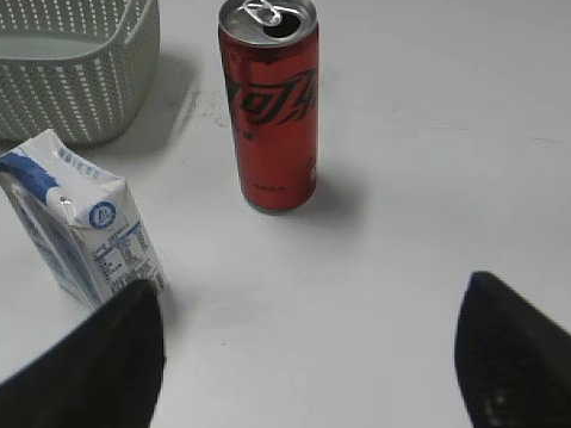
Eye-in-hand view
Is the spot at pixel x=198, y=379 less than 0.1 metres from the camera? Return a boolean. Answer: False
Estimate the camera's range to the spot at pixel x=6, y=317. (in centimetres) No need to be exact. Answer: 36 centimetres.
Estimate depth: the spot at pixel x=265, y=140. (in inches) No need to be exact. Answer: 14 inches.
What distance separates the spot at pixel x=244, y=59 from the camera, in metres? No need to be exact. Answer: 0.30 metres.
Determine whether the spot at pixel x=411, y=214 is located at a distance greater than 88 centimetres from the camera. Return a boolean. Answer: False
